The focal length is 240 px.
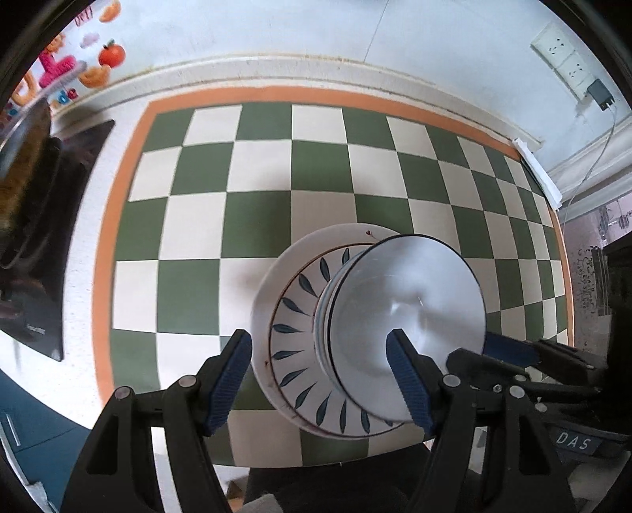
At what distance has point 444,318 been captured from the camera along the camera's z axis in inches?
5.78

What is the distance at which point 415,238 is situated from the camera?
133mm

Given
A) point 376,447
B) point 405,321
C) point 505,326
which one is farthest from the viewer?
point 505,326

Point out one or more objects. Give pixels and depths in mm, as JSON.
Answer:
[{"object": "leaf-pattern plate", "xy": [294, 336], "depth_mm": 201}, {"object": "checked mat", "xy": [253, 166], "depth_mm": 261}, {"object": "larger white plate", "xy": [263, 300], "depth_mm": 187}, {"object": "white bowl", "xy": [407, 316], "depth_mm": 162}]

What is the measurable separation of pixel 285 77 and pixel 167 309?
0.378 metres

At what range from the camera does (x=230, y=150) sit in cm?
26.1

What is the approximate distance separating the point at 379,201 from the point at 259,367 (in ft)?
0.719

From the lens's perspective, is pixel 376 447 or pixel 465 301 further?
pixel 376 447

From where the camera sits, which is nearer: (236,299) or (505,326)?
(236,299)

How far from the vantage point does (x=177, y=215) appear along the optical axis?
23.6cm

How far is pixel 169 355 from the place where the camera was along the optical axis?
204 millimetres

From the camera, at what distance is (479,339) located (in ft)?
0.414

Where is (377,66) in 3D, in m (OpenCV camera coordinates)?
(0.097, -0.331, 0.287)

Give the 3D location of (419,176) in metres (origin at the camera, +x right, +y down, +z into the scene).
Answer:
(0.138, -0.124, 0.293)

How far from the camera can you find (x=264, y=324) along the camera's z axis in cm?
18.4

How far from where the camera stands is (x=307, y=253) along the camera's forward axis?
203mm

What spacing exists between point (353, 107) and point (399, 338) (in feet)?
1.119

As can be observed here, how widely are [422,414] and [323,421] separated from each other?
14.0 cm
